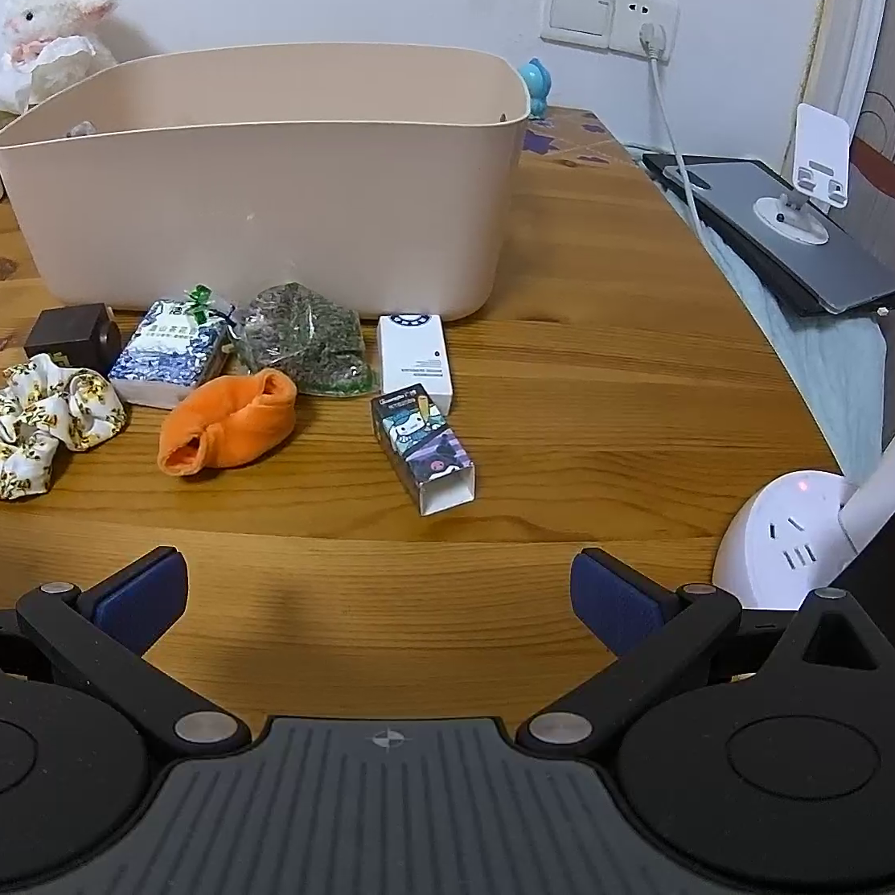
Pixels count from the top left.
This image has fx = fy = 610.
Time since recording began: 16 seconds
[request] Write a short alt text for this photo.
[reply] A gripper faces a wooden table holding a large bin and a row of small items.
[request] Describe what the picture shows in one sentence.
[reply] Seen from above a gripper with two blue-padded fingers, small boxes, packets and fabric items lie in front of a large plastic container on a wooden table.
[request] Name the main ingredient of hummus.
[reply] Chickpeas
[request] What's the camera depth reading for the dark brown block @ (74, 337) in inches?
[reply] 10.7
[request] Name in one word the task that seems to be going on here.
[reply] Tidying
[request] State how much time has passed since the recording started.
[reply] 16 seconds
